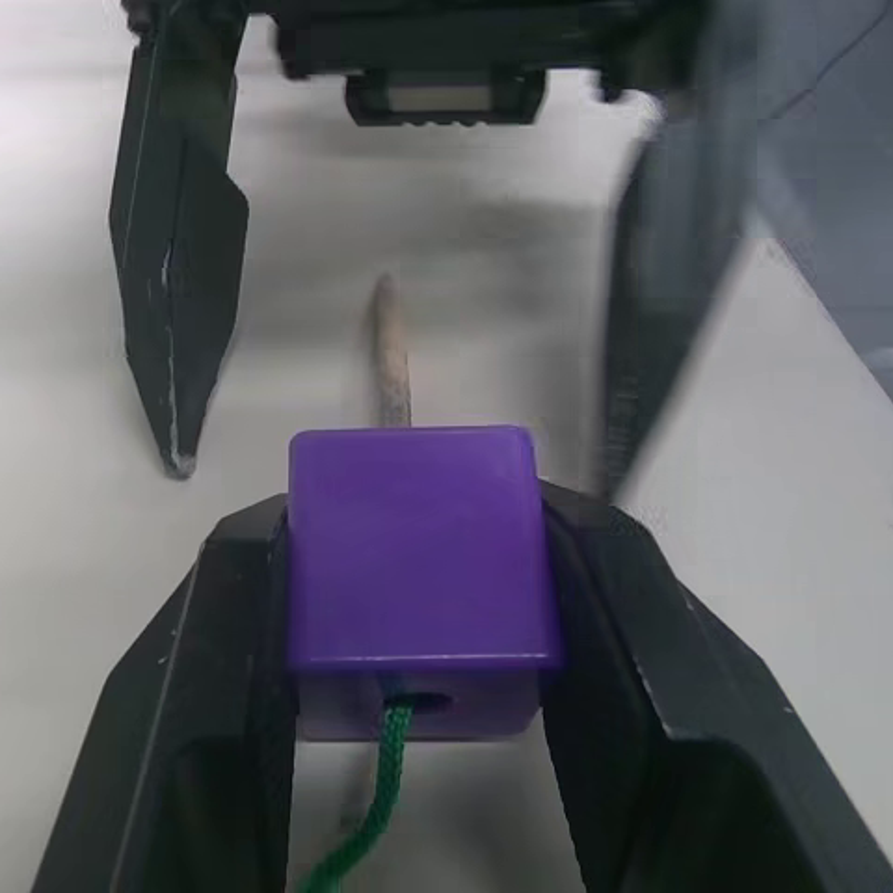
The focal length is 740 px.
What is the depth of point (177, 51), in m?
0.113
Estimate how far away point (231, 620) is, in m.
0.068
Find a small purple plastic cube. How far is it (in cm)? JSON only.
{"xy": [423, 559], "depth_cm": 7.8}
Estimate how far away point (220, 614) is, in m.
0.069
